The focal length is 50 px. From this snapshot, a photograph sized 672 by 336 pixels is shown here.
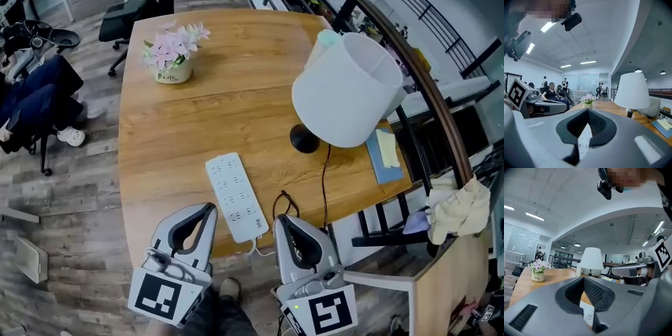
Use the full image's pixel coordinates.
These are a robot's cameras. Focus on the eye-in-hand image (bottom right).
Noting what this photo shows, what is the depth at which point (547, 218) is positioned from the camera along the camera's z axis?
2.57m

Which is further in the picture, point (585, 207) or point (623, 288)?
point (585, 207)

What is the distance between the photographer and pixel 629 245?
428.4 cm

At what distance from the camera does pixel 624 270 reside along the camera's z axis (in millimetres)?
112

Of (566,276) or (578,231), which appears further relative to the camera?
(578,231)

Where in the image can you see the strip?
(587,312)

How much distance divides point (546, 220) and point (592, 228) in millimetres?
3515

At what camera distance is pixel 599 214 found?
1166 mm

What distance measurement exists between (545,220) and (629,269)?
4.70 m

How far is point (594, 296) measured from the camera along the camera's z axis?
0.07 metres

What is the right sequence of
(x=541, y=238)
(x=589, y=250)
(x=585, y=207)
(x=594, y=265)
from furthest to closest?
(x=541, y=238) → (x=585, y=207) → (x=589, y=250) → (x=594, y=265)

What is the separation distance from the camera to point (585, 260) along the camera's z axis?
1.243 ft

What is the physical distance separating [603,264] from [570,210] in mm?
3215

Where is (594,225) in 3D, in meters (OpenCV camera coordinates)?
(0.391, -1.624, 2.874)

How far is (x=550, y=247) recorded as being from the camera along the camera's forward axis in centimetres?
325.7

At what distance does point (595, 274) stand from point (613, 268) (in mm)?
627

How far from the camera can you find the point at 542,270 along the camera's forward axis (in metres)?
0.31

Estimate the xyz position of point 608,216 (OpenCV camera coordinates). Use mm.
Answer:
(532, -925, 1077)
